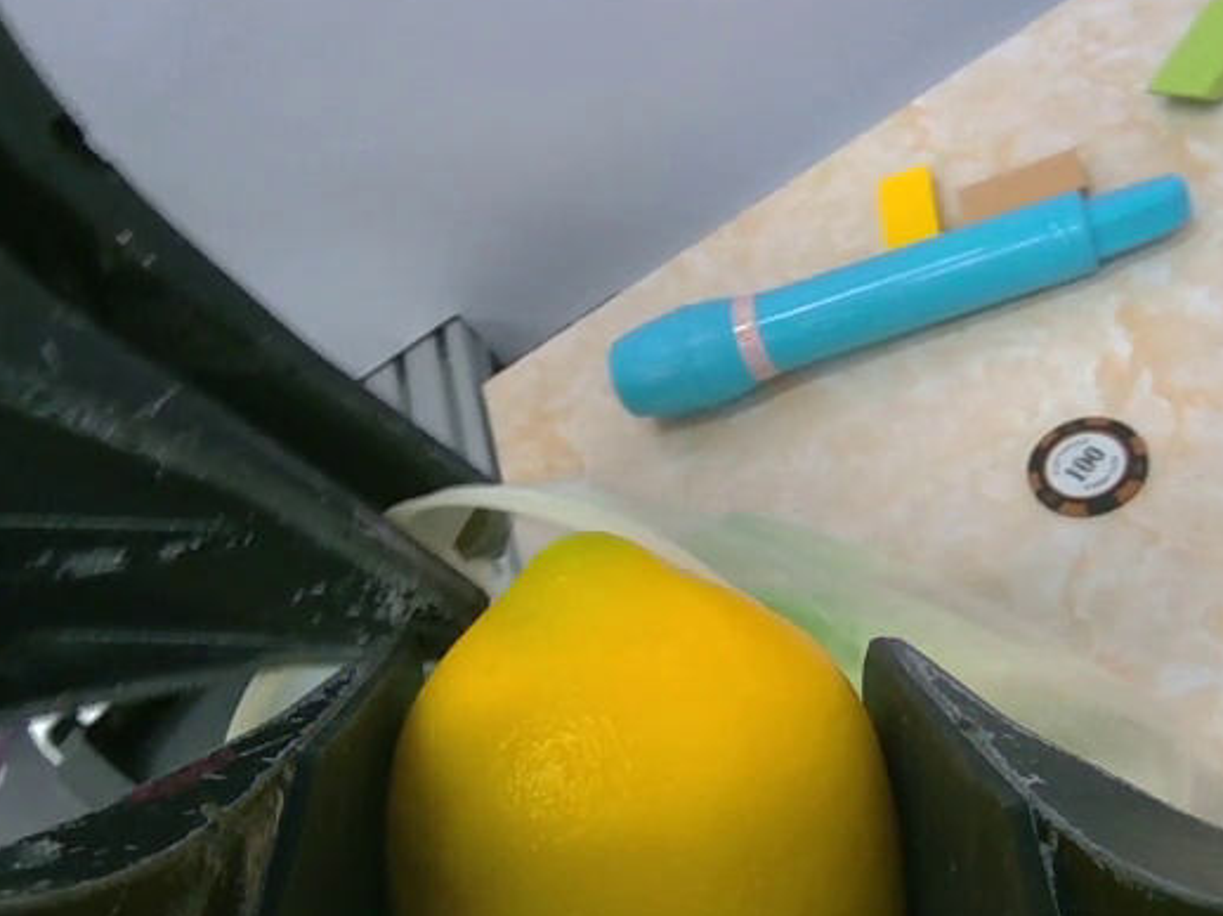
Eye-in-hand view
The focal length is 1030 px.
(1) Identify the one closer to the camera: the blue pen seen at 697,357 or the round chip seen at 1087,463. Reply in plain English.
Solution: In this photo, of the blue pen seen at 697,357 and the round chip seen at 1087,463, the one closer to the camera is the round chip.
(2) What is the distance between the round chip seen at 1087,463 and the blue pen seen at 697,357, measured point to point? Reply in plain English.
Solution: In the real scene, the round chip seen at 1087,463 and the blue pen seen at 697,357 are separated by 0.161 m, point to point.
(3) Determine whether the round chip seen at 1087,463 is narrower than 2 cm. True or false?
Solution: false
